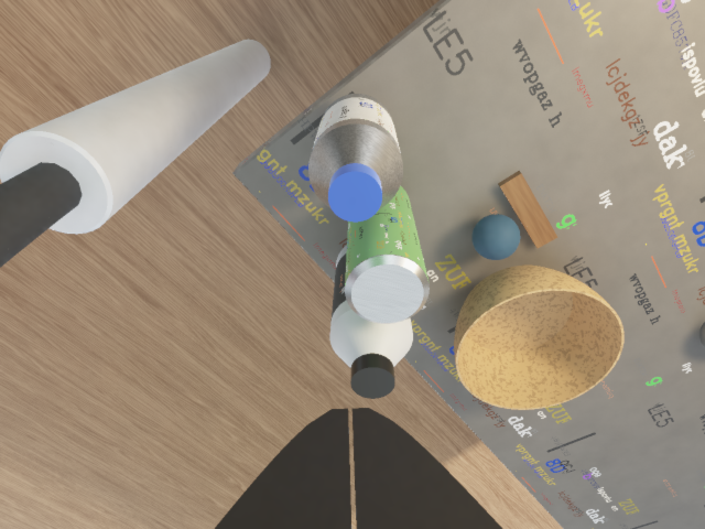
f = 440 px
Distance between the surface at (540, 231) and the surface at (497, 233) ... 57 mm
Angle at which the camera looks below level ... 58 degrees
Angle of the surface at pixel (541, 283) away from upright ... 4 degrees
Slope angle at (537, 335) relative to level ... 0 degrees
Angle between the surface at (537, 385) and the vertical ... 12 degrees
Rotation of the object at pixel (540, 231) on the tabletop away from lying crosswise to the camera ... 53 degrees
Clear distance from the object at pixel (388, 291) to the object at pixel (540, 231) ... 76 mm
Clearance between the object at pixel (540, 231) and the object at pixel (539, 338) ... 17 mm
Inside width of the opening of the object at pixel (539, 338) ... 141 mm
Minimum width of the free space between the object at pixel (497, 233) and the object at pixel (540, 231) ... 8 mm
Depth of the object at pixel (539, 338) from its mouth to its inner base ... 61 mm
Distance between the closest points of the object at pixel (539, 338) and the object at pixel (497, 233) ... 19 mm
